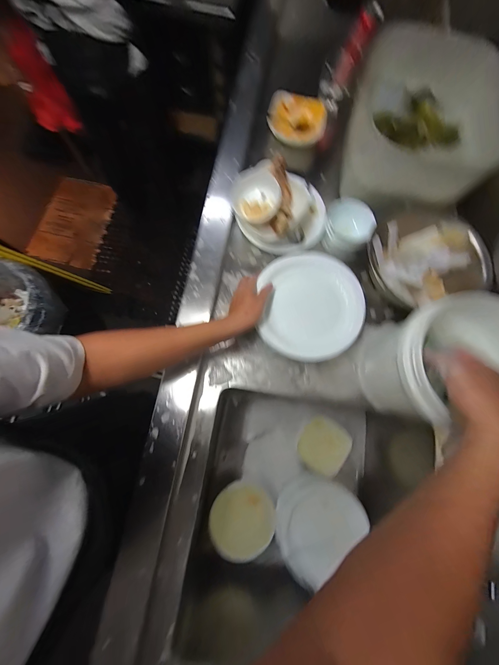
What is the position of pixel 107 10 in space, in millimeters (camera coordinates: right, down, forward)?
(-437, -988, 740)

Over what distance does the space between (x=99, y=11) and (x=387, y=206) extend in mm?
1051

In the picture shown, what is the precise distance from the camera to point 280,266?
0.523 metres

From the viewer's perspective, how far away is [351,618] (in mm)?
183

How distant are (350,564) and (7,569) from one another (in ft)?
0.955

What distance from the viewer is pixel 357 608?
0.186m

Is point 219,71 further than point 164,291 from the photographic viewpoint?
No

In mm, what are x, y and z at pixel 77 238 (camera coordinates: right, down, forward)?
(-1216, -665, 1705)

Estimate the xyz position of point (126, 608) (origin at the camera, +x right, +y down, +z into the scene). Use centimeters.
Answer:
(-21.3, 47.8, 41.8)

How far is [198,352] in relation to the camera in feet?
1.444

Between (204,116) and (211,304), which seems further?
(204,116)

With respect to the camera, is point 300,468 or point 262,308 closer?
point 262,308

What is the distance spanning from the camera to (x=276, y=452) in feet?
2.537

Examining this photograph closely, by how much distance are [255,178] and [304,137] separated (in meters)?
0.309

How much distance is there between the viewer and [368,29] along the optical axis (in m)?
0.637

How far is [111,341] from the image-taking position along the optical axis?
14.07 inches

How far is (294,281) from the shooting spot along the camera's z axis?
0.521 m

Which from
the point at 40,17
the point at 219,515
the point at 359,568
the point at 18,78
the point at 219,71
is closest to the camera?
the point at 359,568

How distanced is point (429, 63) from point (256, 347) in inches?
32.20

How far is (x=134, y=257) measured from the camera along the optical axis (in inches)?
62.92

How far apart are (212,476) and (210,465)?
0.032m

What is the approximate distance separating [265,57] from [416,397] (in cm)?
124.3

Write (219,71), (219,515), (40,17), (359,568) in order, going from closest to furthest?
(359,568), (219,515), (40,17), (219,71)
